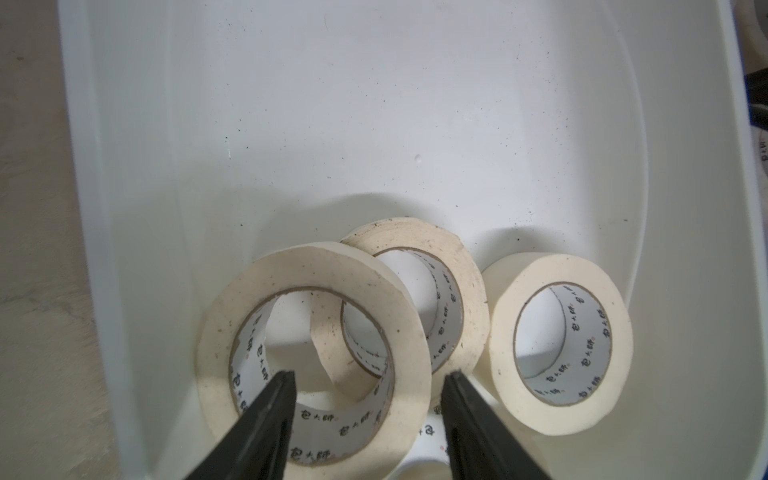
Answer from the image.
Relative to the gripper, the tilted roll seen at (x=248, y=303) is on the left.
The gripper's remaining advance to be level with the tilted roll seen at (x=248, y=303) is 4 centimeters.
